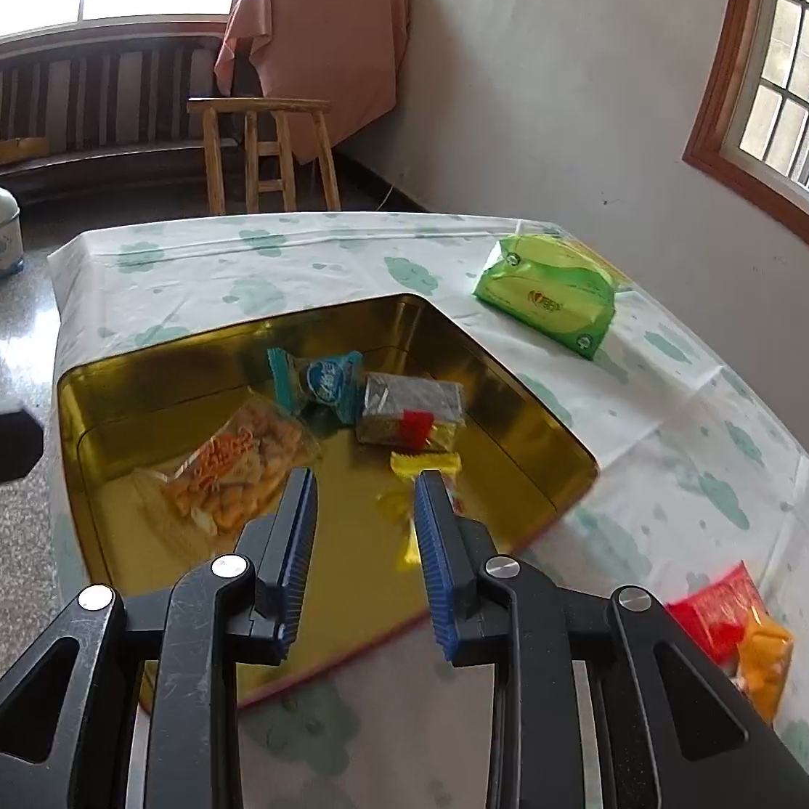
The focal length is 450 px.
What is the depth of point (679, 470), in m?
0.291
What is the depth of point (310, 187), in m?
2.331
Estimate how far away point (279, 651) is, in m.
0.068
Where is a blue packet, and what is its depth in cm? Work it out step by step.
Pixel: (330, 380)
Endpoints: (274, 385), (358, 389)
Apparent span = √((358 - 274)² + (389 - 385)²) = 84 px
Real span ≈ 5.0 cm
Distance from the camera = focal length · real span / apparent span = 450 · 5.0 / 84 = 26.8 cm
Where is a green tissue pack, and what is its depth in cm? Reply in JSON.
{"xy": [547, 281], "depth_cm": 38.4}
